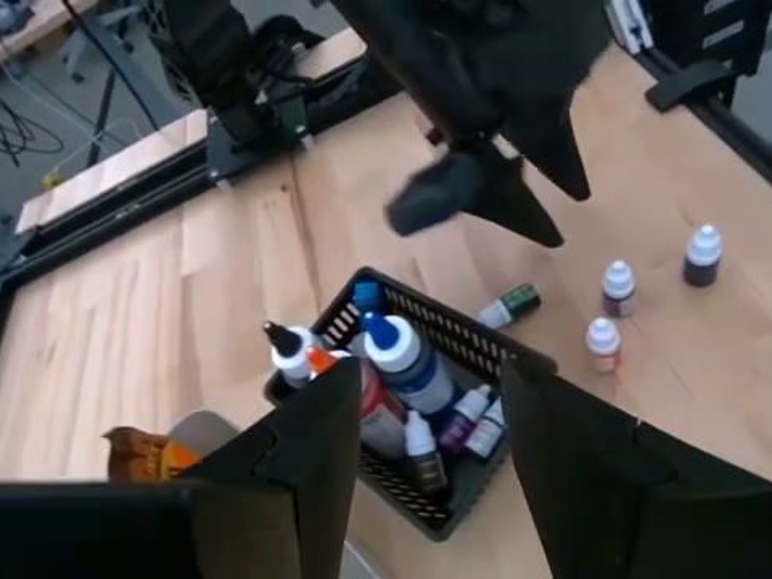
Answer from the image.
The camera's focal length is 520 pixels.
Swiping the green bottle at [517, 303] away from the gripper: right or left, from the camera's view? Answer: right
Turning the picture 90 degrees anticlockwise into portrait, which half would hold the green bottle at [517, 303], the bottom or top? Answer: top
